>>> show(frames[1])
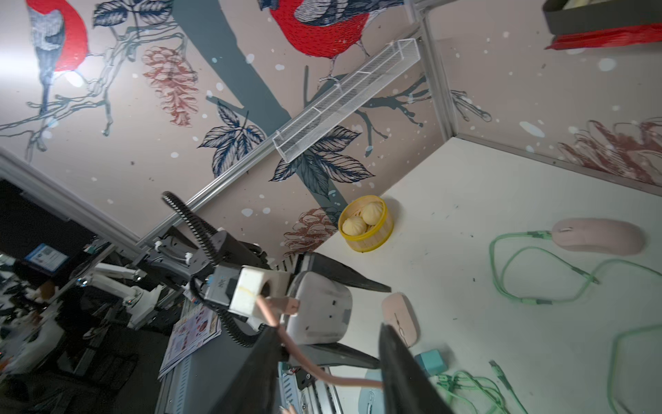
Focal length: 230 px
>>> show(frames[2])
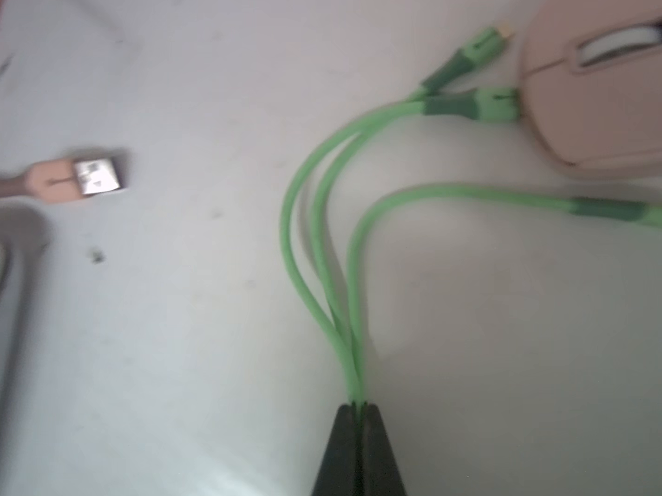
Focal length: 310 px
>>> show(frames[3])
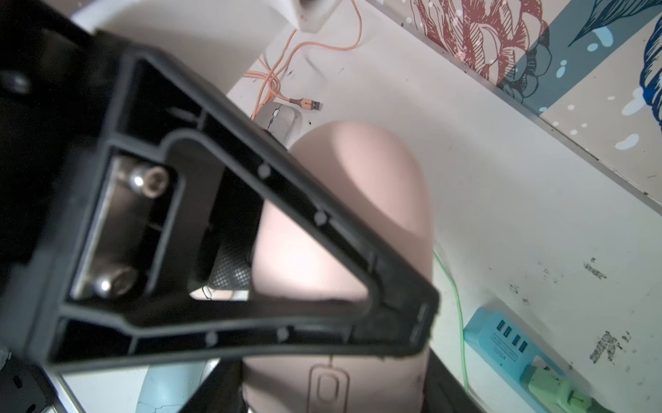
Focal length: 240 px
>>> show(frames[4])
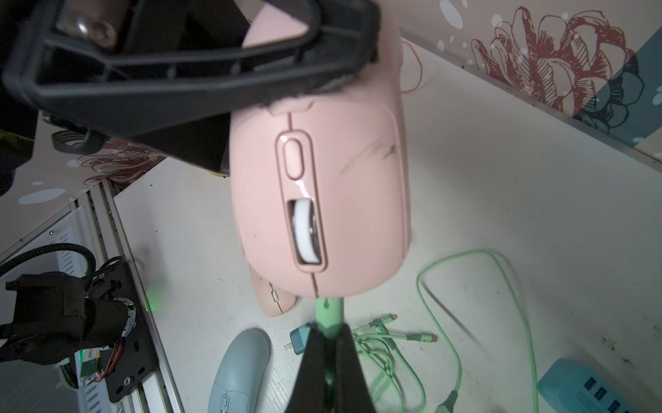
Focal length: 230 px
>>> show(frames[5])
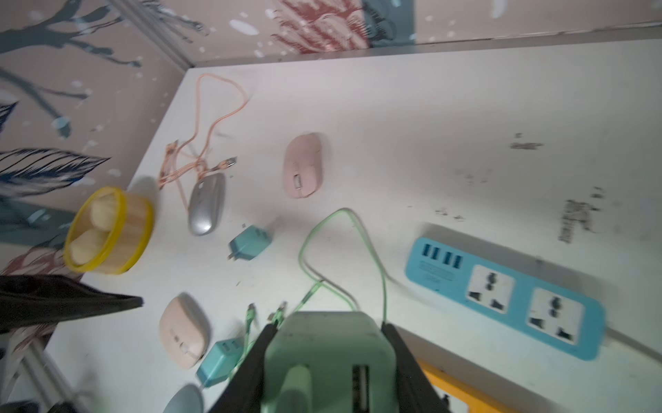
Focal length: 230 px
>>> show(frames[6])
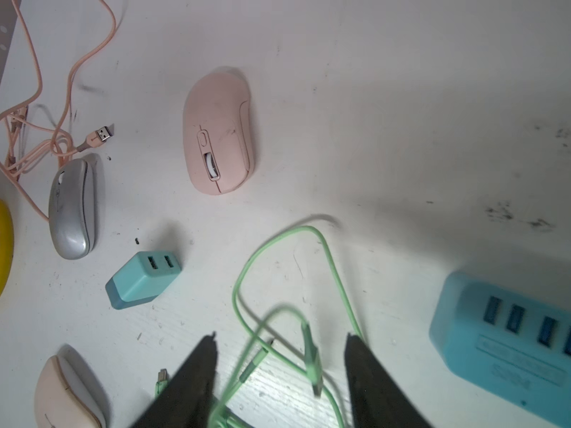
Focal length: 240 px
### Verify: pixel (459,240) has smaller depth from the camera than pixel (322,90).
Yes

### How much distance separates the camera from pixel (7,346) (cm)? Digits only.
31.3

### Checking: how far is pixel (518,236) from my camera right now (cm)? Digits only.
14.9

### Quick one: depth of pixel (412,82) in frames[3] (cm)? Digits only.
41.6

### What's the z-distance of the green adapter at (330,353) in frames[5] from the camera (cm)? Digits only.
7.1

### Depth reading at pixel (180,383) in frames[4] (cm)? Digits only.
33.2

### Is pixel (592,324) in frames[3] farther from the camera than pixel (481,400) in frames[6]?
Yes

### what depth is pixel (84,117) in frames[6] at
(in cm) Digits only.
30.7

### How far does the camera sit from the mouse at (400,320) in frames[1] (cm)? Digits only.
49.8

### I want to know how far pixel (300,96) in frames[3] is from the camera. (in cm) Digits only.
40.1

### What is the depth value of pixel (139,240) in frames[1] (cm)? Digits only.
67.5

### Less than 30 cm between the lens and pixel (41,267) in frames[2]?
Yes

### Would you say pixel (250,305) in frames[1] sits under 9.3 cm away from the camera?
No

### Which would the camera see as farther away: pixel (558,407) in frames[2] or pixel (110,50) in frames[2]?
pixel (110,50) in frames[2]

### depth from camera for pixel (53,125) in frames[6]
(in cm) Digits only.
32.9

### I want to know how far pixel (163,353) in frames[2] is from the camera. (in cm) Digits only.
11.2

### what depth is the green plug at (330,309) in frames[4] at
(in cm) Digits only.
8.4

